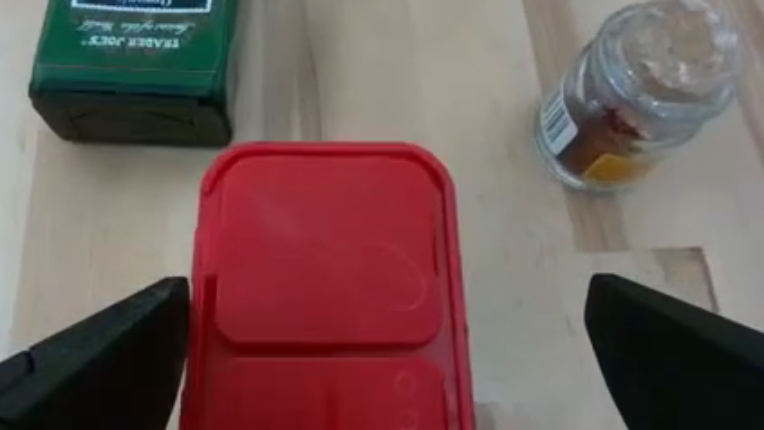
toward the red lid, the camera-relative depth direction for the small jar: closer
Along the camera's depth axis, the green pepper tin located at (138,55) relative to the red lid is farther.
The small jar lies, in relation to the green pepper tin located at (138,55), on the right side of it in the image.
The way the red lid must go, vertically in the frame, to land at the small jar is up.
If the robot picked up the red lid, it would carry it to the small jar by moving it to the right in the frame.
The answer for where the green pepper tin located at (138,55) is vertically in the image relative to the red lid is up.
